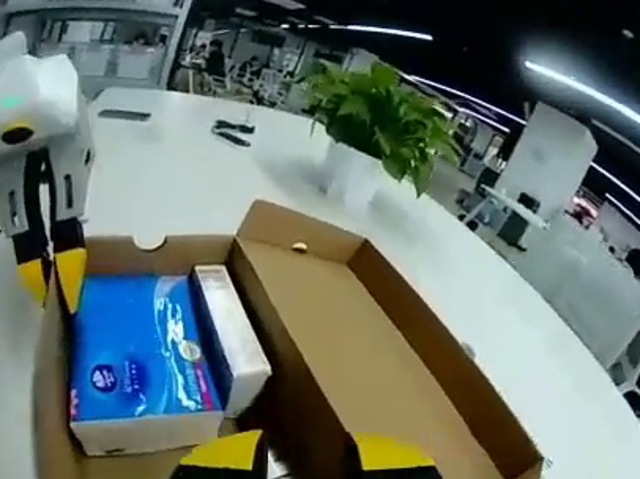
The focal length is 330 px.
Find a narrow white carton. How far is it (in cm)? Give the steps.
Position in the image: (234, 358)
Edges: (213, 342), (255, 332)
Apparent size = sqrt((255 - 213)^2 + (342 - 332)^2) = 43 px
True size ≈ 3.1 cm
Depth = focal length * true size / apparent size = 330 * 3.1 / 43 = 23.8 cm
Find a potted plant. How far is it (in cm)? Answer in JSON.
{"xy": [379, 123], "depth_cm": 59.7}
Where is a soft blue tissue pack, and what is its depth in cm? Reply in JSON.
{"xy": [139, 360], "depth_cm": 19.3}
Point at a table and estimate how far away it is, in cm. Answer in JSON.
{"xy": [160, 172], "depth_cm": 56.0}
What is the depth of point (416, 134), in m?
0.595
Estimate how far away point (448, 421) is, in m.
0.242
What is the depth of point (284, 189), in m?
0.677
